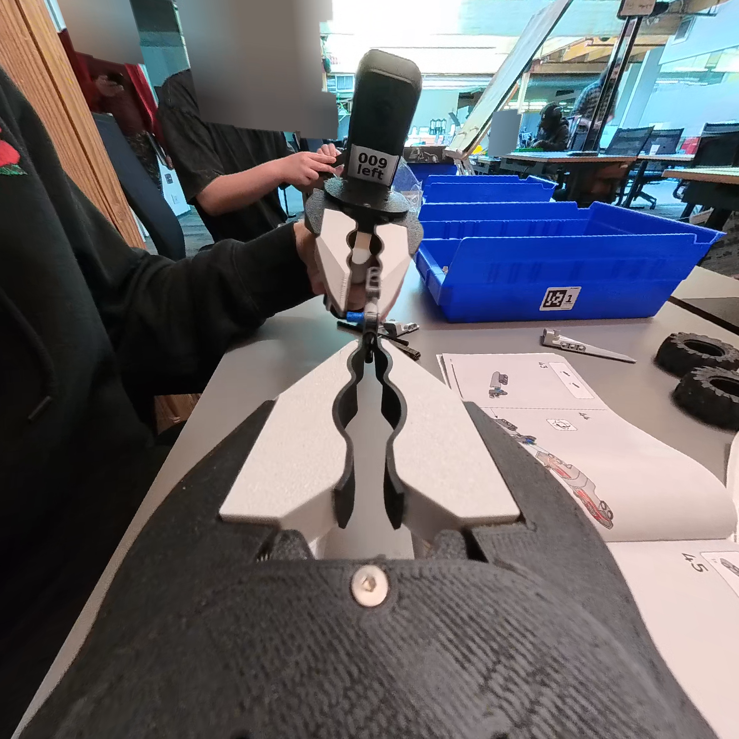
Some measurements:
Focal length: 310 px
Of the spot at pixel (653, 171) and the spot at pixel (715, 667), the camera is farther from the spot at pixel (653, 171).
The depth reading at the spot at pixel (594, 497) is 17.3 centimetres.
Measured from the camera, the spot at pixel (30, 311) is 18.9 centimetres away.
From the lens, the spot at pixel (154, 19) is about 341.1 centimetres away.
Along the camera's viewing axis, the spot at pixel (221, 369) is 30.8 centimetres out.
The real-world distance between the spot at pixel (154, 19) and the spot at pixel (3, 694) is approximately 562.0 centimetres.
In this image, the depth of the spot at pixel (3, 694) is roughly 13.6 centimetres.
